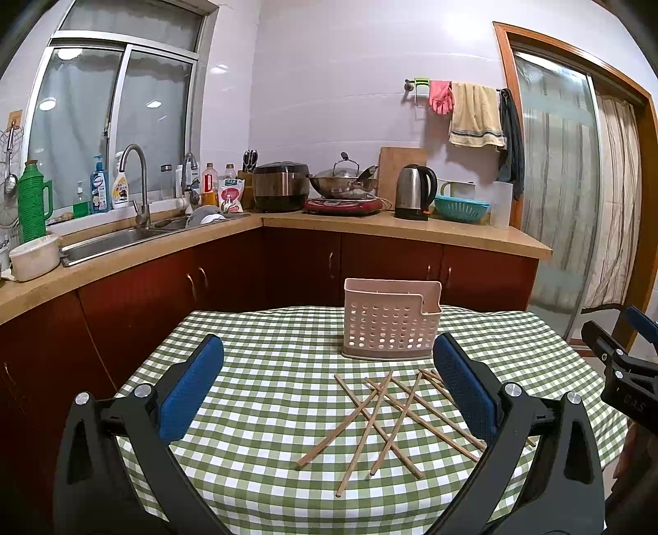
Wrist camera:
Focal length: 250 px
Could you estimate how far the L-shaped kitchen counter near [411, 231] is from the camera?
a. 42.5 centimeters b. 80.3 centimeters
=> b.
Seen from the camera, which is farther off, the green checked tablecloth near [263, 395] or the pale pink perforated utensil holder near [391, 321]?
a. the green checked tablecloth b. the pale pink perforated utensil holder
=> b.
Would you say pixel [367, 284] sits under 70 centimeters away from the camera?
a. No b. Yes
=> b.
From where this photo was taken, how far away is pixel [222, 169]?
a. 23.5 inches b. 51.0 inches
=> b.
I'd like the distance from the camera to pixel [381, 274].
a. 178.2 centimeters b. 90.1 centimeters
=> b.
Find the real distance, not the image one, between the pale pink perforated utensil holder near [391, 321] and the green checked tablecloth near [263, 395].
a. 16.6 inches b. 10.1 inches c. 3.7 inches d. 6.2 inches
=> b.
